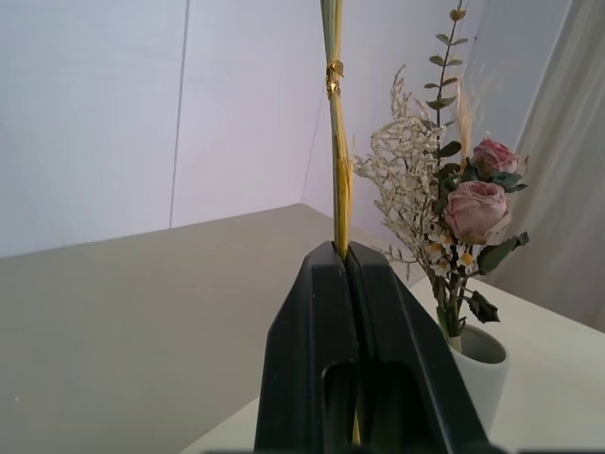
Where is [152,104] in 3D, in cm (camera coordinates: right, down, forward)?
(-23.2, -19.3, 56.7)

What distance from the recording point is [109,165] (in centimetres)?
54.7

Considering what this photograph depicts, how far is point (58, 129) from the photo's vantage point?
477 millimetres

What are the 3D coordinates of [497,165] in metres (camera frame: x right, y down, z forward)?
(0.132, -0.044, 0.249)

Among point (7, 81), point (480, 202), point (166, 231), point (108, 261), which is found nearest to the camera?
point (480, 202)

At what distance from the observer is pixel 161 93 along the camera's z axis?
57.1cm

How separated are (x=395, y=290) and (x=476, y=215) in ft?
0.584

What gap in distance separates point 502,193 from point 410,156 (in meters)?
0.061

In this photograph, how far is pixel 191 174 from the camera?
2.208 feet

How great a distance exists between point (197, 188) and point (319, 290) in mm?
660

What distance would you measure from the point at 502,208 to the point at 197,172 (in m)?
0.563

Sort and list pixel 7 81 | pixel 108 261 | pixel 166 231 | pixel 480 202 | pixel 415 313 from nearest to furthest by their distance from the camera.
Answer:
1. pixel 415 313
2. pixel 480 202
3. pixel 7 81
4. pixel 108 261
5. pixel 166 231

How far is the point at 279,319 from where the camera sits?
2.70 inches

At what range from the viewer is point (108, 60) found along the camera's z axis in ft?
1.622

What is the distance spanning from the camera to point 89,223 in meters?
0.555

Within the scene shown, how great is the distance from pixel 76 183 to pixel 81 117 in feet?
0.300

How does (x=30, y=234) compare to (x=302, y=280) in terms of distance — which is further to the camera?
(x=30, y=234)

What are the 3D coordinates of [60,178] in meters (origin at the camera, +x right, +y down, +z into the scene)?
(-0.332, -0.070, 0.501)

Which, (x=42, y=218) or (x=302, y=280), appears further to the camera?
(x=42, y=218)

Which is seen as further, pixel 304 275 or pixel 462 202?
pixel 462 202

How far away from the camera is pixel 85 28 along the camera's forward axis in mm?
461

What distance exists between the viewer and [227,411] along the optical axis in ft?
1.128

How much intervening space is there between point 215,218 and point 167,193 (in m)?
0.129
